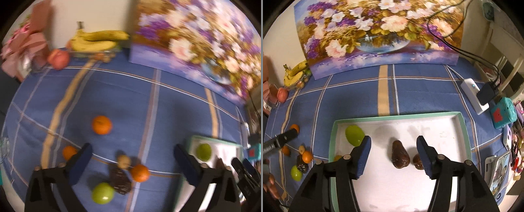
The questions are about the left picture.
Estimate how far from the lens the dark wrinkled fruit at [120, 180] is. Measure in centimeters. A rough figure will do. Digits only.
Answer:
15
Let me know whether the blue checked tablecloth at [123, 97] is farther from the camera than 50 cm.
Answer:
No.
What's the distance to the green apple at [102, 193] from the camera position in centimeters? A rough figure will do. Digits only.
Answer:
13
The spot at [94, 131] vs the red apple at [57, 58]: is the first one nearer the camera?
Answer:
Yes.
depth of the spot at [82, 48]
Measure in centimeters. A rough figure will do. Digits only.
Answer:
25
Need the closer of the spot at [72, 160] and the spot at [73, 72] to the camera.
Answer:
spot at [72, 160]
